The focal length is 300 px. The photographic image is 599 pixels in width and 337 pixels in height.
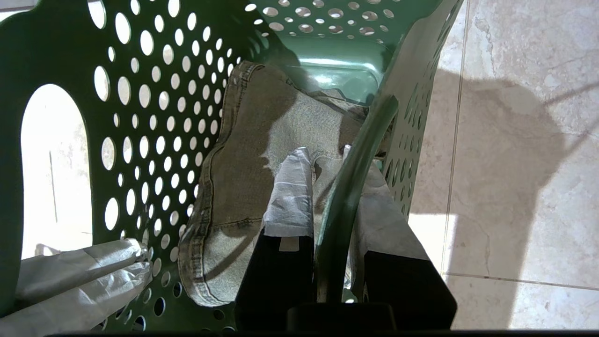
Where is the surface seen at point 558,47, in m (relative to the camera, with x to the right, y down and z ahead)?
(0.325, -0.153, 0.377)

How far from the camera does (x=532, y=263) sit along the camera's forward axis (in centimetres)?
40.3

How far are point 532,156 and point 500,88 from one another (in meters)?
0.099

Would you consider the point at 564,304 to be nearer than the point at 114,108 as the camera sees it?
No

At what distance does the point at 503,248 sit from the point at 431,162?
0.500 feet

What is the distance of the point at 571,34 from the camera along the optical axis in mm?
372

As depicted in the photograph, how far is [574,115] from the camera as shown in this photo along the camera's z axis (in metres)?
0.380

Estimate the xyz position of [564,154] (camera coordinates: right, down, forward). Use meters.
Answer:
(0.341, -0.019, 0.387)

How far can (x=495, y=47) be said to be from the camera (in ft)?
1.286

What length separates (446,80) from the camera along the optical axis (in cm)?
40.9

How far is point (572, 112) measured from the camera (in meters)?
0.380

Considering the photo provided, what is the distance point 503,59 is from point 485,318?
0.350 meters

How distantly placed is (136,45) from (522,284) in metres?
0.514

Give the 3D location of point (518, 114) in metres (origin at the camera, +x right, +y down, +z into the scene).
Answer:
(0.287, -0.072, 0.394)

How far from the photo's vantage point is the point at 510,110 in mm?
396

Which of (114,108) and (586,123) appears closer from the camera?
(114,108)

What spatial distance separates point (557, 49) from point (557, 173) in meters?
0.158

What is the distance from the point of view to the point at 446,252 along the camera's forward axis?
42.9cm

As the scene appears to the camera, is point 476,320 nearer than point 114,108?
No

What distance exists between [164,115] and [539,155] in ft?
1.473

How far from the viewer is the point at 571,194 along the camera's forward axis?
387 millimetres
